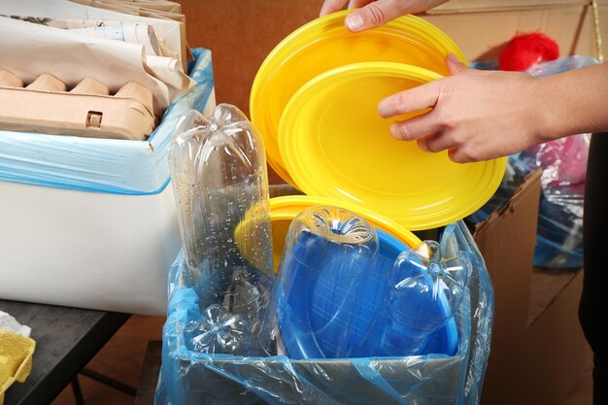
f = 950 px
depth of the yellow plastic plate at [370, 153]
40.2 inches.
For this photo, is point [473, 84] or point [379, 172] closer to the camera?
Point [473, 84].
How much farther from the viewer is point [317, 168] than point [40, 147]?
5.4 inches.
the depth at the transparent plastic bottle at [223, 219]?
36.3 inches.
